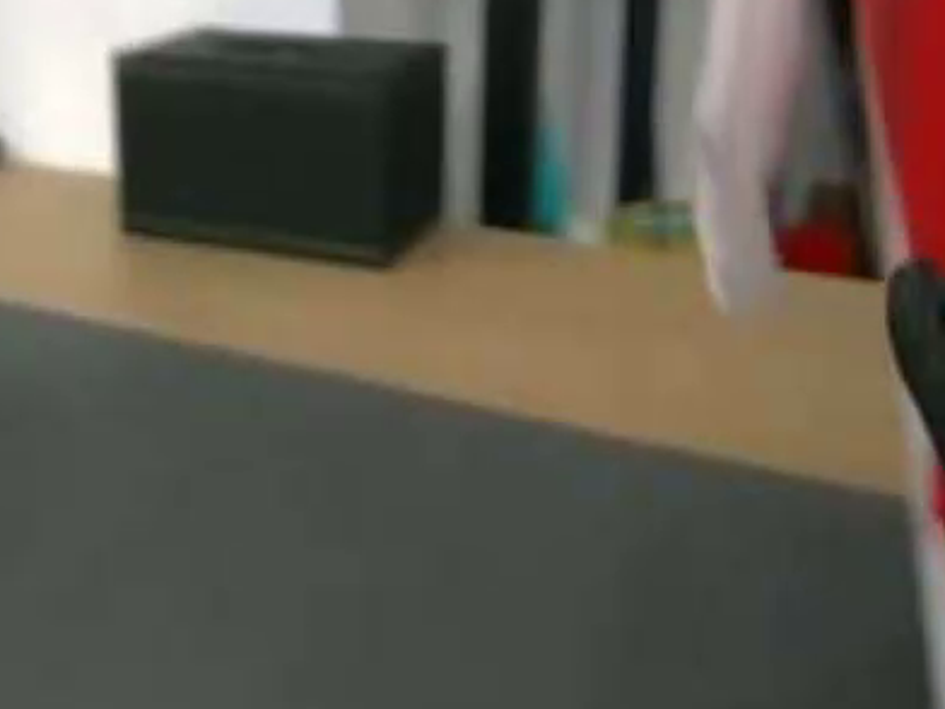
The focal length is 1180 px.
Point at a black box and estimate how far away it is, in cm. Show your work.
Pixel: (261, 143)
Edges: (119, 135), (441, 156)
Span in pixels = √((441 − 119)² + (156 − 135)²) = 323 px
True span ≈ 21.9 cm
Depth = focal length × true span ÷ span in pixels = 1180 × 21.9 ÷ 323 = 80.0 cm
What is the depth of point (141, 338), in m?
0.657
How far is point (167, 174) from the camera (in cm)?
80.2
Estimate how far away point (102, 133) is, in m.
0.976
